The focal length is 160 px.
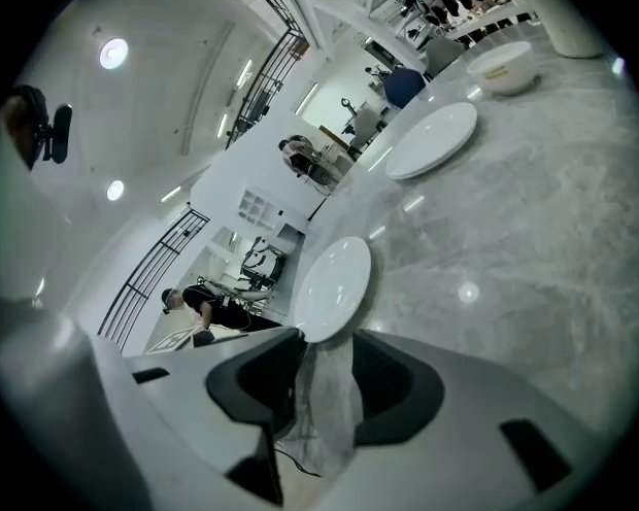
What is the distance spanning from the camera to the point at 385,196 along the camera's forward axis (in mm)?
209

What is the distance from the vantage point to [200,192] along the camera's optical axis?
11.841 ft

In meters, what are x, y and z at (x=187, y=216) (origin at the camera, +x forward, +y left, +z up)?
(4.344, 4.522, 1.295)

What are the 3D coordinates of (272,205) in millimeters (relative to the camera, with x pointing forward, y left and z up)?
(3649, 1156, 1225)

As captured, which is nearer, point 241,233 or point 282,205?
point 282,205

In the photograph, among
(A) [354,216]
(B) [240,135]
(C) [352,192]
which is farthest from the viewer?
(B) [240,135]

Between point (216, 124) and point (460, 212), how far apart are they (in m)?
9.011

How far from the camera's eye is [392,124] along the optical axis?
0.359m

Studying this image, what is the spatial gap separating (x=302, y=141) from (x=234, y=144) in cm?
163.6

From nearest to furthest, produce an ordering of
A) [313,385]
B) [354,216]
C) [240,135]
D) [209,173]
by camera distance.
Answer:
[313,385]
[354,216]
[209,173]
[240,135]

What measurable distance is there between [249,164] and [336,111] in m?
3.099

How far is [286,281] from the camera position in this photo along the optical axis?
3.264m

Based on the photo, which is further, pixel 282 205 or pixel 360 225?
pixel 282 205

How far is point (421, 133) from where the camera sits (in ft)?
0.588

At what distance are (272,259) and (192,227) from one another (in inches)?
125.48

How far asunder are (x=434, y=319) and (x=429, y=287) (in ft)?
0.078

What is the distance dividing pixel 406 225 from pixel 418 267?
0.180 ft

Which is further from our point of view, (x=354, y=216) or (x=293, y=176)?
(x=293, y=176)

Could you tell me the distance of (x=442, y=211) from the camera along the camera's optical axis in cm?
11.3

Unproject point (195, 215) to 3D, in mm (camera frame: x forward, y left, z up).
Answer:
(4461, 4249, 1335)

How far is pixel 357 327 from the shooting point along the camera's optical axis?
14.0 cm

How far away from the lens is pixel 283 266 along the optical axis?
13.605 feet

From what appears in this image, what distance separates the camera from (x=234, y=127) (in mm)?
3758
